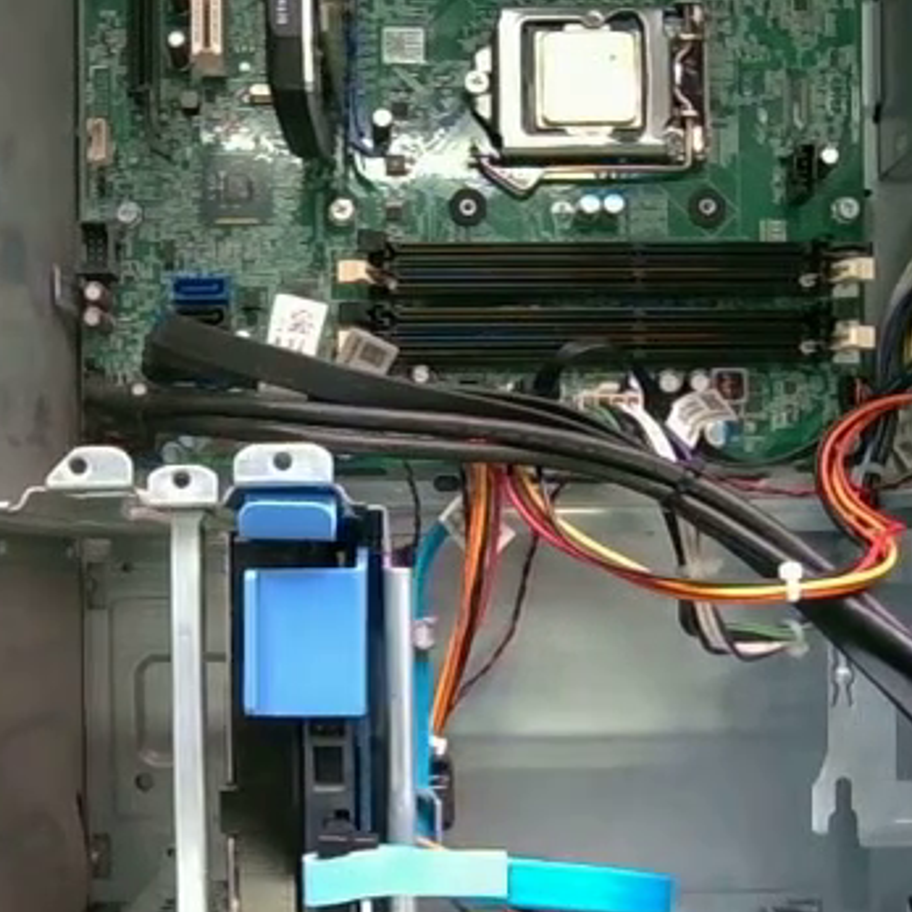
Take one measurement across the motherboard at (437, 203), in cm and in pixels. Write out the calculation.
True size ≈ 24.5 cm
Edges: (82, 203), (866, 203)
Size in the image = 866 - 82 = 784 px
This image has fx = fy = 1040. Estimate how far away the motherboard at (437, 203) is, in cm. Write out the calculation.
Depth = focal length × true size / size in the image = 1040 × 24.5 / 784 = 32.5 cm
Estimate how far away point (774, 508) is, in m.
0.328
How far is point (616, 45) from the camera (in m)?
0.318
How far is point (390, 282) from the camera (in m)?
0.315
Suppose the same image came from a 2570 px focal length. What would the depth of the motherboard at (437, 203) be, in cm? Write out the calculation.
Depth = focal length × true size / size in the image = 2570 × 24.5 / 784 = 80.3 cm
